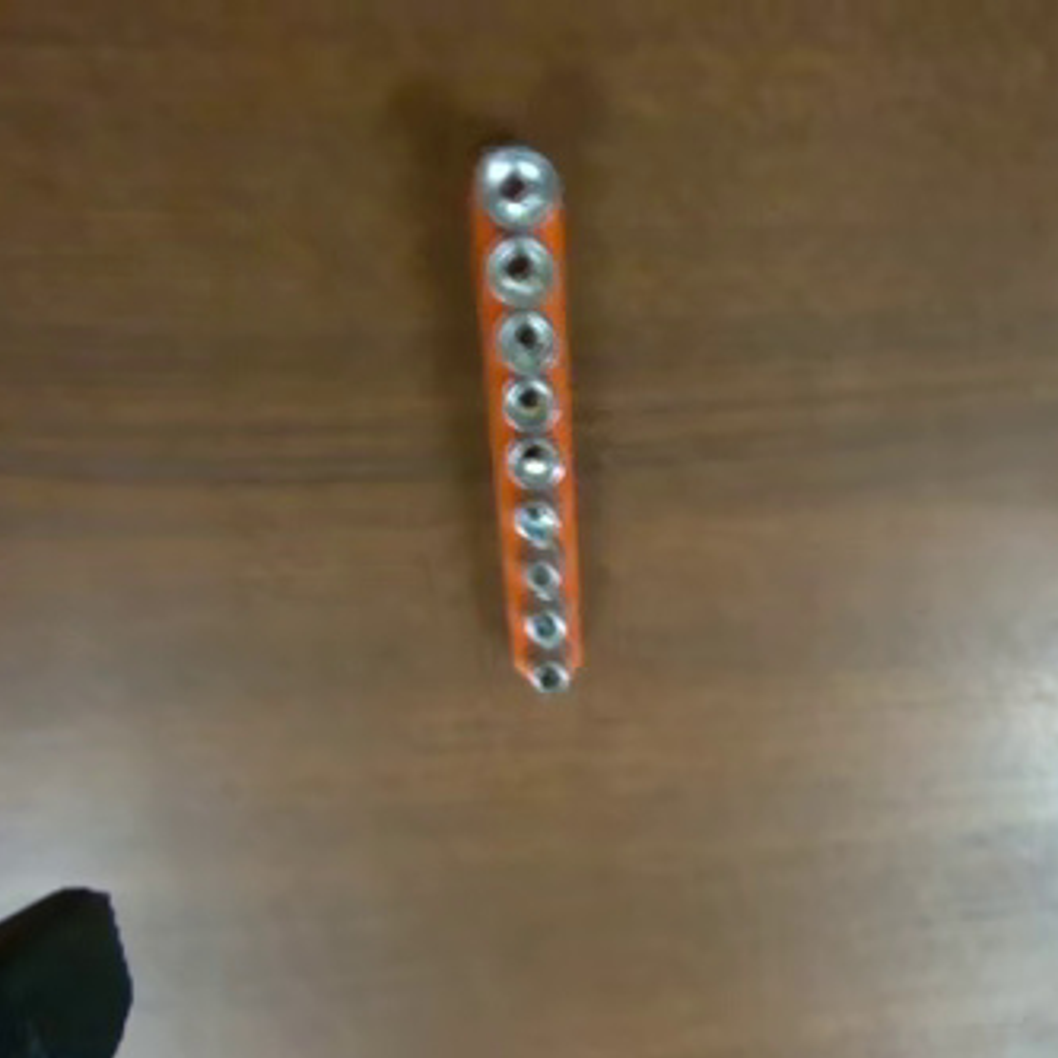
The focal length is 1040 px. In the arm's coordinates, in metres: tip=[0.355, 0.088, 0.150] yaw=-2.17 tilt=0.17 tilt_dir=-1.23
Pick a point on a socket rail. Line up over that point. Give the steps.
Socket rail: at (525, 414)
Spot straight below the gripper: (550, 527)
Error right in the picture ≈ -0.005 m
Error up in the picture ≈ 0.025 m
Picture right, in the arm's axes = (cos(yaw), sin(yaw)) = (cos(-2.17), sin(-2.17)) = (-0.564, -0.826)
Picture up, in the arm's axes = (-sin(yaw), cos(yaw)) = (0.826, -0.564)
Move = error right * picture right + error up * picture up = -0.005 * (-0.564, -0.826) + 0.025 * (0.826, -0.564) = (0.023, -0.010) m
Target = tip + move = (0.355, 0.088) + (0.023, -0.010) = (0.378, 0.078) m
Distance to move = sqrt(0.023^2 + (-0.010)^2) = 0.025 m
Already lined up (within 0.02 m)? 0.025 >= 0.02, so no
